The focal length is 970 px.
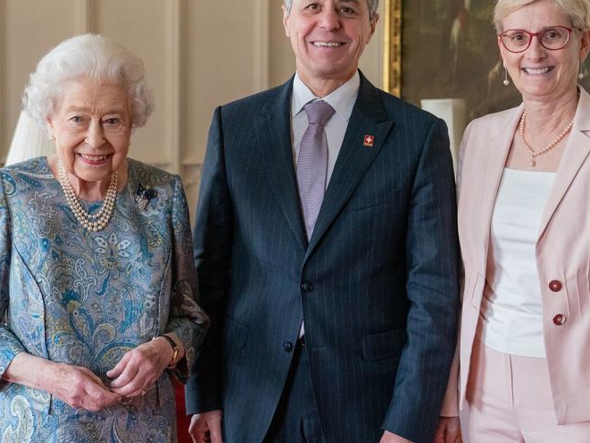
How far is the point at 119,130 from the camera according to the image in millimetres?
2192

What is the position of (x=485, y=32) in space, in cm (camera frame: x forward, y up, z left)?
(575, 113, -113)

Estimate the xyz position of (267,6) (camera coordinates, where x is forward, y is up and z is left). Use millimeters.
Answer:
(7193, 1589, 204)

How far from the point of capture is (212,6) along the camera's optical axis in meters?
7.20

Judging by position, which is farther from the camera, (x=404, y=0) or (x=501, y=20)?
(x=404, y=0)

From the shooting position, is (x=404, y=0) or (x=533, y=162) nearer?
(x=533, y=162)

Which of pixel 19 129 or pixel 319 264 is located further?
pixel 19 129

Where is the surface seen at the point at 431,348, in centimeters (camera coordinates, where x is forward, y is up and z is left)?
(220, -29, -31)

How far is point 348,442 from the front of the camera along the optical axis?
2.24 metres

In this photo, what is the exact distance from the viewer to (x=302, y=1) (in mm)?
2294

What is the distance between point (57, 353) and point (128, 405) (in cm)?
20

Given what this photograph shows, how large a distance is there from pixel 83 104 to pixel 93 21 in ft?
16.6

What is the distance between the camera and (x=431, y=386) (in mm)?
2204

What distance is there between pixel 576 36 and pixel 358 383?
0.94 metres

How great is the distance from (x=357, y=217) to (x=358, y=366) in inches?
13.8

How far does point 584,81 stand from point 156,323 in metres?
3.39

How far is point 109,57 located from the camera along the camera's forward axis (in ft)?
7.19

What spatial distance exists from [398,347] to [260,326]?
332 millimetres

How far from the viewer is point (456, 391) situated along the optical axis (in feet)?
7.59

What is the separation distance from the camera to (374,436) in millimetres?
2268

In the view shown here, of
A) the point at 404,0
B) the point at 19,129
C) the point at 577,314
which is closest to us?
the point at 577,314

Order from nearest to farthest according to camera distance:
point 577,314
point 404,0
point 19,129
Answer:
point 577,314 < point 19,129 < point 404,0

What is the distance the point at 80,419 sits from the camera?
83.5 inches
